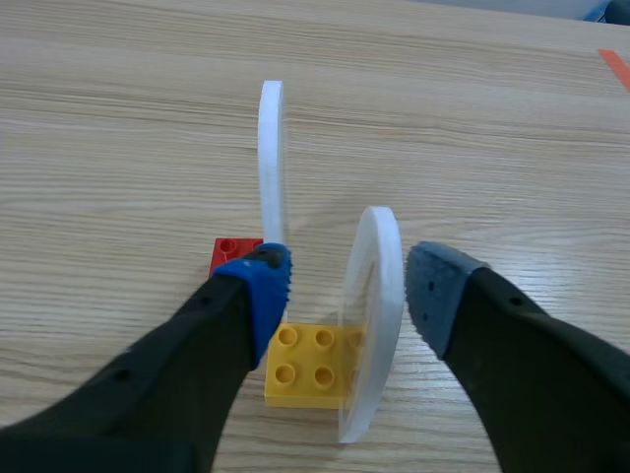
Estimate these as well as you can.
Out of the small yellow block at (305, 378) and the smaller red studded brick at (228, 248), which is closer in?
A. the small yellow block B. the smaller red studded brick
A

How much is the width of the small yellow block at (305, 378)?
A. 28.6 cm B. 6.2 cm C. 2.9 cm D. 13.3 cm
C

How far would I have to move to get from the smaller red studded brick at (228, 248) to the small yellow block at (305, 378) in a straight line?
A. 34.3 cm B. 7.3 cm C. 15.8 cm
B

